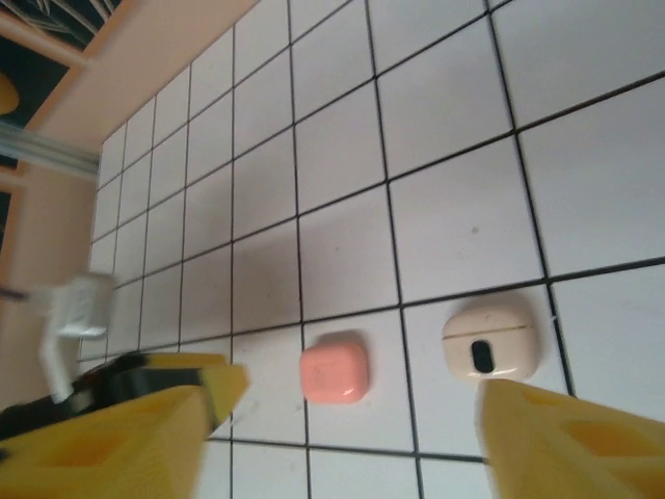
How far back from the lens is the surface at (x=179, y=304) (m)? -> Approx. 0.495 m.
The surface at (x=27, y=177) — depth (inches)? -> Approx. 29.0 in.
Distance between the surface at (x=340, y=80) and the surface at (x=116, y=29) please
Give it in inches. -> Approx. 13.8 in.
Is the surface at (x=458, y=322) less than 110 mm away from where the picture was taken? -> No.
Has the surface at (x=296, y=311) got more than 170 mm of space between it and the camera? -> Yes.
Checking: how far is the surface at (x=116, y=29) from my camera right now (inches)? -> Approx. 21.0 in.
